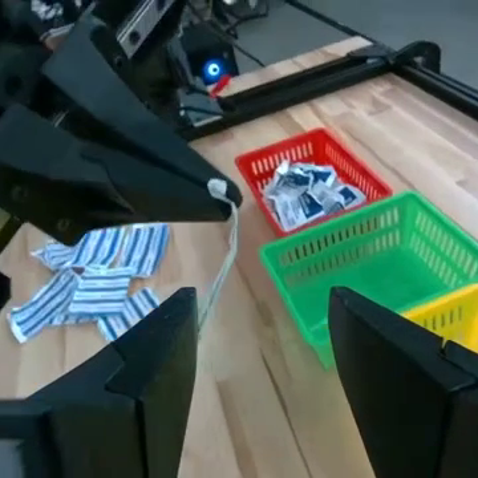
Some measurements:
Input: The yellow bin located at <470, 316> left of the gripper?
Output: no
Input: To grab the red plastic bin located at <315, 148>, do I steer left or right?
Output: right
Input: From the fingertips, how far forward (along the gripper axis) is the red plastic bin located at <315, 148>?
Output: 41.7cm
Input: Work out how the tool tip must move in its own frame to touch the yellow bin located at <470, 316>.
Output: 16.0cm right, then 10.6cm down, then 17.3cm forward
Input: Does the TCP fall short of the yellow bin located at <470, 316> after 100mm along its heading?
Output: yes
